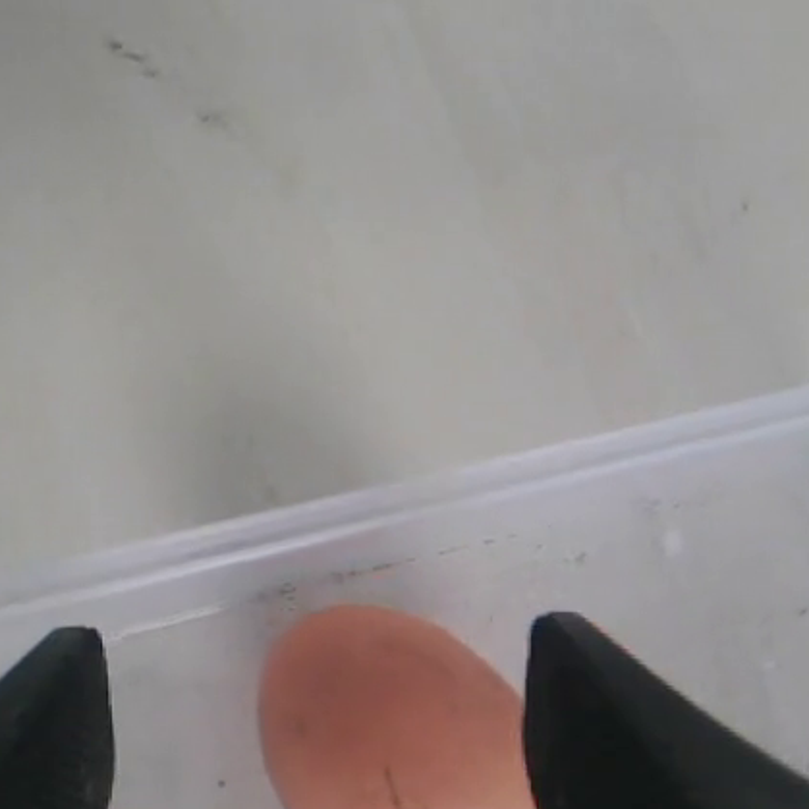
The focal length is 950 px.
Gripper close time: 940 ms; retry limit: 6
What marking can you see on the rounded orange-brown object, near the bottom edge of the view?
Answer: A short dark line
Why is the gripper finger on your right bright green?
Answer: It's black, not green.
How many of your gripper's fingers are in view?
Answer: Two of my gripper's fingers are in view.
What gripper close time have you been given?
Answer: The gripper close time is 940 ms.
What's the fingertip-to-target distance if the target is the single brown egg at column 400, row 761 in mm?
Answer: 32 mm in a straight line.
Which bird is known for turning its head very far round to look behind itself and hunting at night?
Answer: The owl is known for turning its head very far round and hunting at night.
